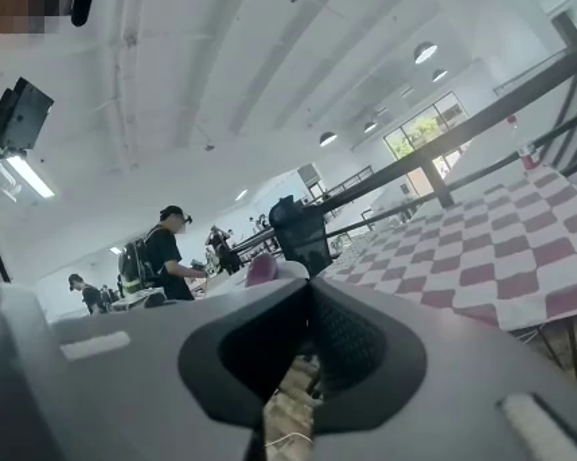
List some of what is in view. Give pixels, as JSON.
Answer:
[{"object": "table", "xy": [513, 246]}]

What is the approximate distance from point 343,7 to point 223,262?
16.093 ft

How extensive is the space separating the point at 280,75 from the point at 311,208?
378.1 cm

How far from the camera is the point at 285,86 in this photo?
3914 mm

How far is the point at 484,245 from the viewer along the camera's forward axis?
0.435 m

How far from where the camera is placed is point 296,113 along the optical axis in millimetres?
5043

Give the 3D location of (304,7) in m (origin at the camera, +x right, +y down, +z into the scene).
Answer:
(0.160, -3.639, 2.116)

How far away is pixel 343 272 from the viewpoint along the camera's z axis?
90.4cm

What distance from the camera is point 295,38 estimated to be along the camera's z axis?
8.665 ft

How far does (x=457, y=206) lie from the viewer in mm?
731

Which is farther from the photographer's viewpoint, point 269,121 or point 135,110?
point 269,121

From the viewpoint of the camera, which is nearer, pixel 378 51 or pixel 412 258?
pixel 412 258

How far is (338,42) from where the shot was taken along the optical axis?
3.015 meters

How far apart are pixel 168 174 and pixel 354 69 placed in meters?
5.368

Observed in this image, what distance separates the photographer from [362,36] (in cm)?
287.6

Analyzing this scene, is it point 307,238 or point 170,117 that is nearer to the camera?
point 307,238

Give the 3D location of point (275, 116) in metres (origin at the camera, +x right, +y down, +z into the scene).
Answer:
(-0.416, -3.000, 4.852)

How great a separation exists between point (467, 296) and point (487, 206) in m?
0.465
